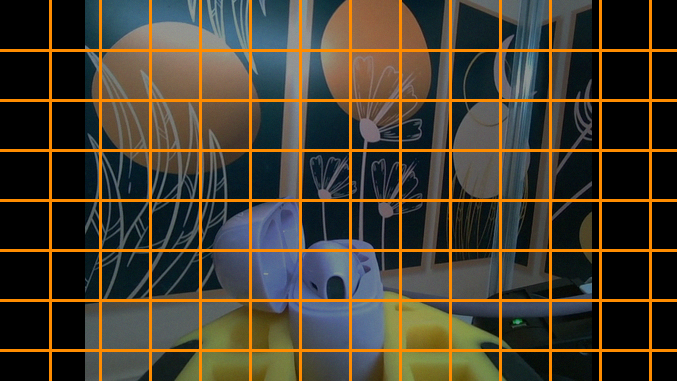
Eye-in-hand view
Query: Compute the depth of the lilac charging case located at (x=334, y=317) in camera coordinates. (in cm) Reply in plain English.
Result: The z-distance from the camera to the lilac charging case located at (x=334, y=317) is 5.8 centimetres.
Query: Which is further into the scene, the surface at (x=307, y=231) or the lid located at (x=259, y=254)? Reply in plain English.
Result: Between the lid located at (x=259, y=254) and the surface at (x=307, y=231), the one that lies farther from the camera is the surface at (x=307, y=231).
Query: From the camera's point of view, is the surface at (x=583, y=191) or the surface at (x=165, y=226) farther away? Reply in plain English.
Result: Between the surface at (x=165, y=226) and the surface at (x=583, y=191), the more distant from the lens is the surface at (x=583, y=191).
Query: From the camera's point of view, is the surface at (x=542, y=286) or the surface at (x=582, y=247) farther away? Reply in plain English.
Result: In this photo, of the surface at (x=582, y=247) and the surface at (x=542, y=286), the more distant one is the surface at (x=582, y=247).
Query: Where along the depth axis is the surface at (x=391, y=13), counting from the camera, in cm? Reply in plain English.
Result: The depth at the surface at (x=391, y=13) is 63.2 centimetres.
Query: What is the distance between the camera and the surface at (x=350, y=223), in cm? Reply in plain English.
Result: Seen from the camera, the surface at (x=350, y=223) lies at a depth of 64.0 centimetres.
